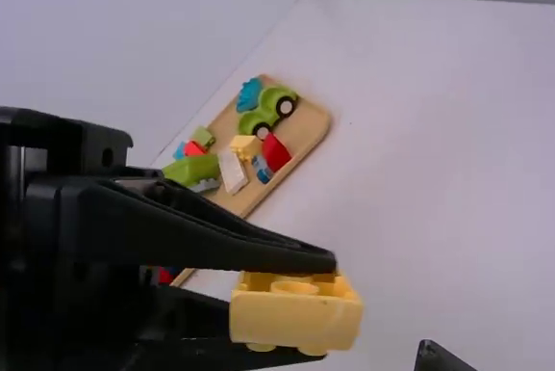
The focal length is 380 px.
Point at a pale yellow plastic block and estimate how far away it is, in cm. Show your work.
Pixel: (296, 322)
Edges: (229, 314), (362, 314)
Apparent span = 362 - 229 = 133 px
Actual span ≈ 3.4 cm
Distance from the camera = focal length × actual span / apparent span = 380 × 3.4 / 133 = 9.7 cm
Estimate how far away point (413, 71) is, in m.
0.420
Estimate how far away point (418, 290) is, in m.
0.287
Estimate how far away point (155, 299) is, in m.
0.126
